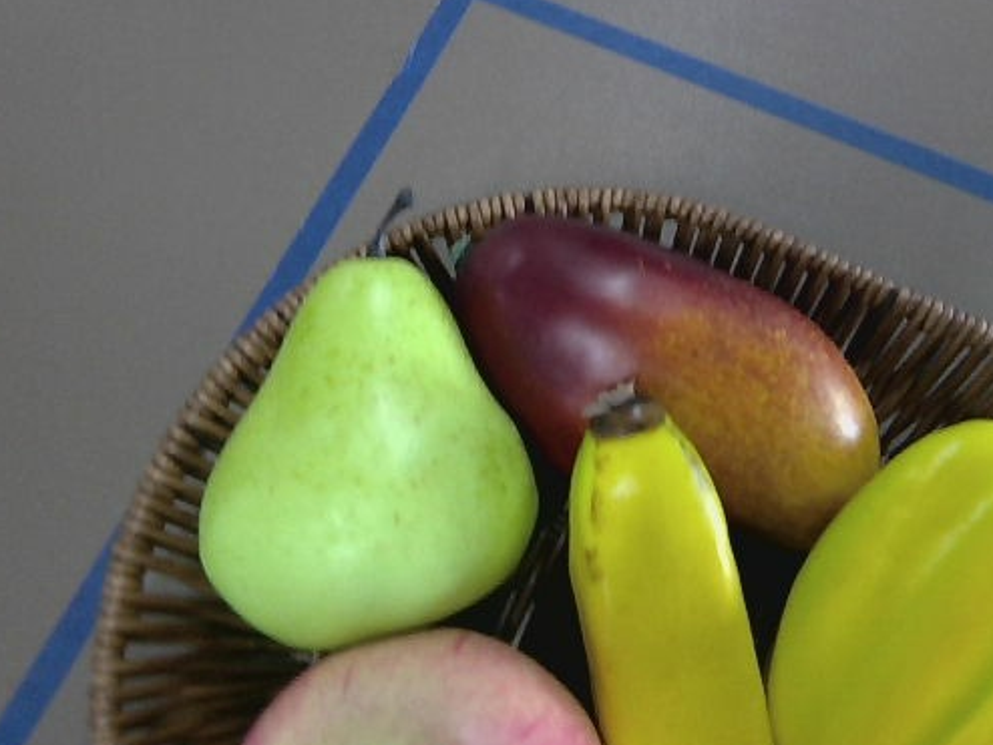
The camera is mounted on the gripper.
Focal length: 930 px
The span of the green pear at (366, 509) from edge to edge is 6.9 cm.
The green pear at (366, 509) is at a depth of 18.6 cm.
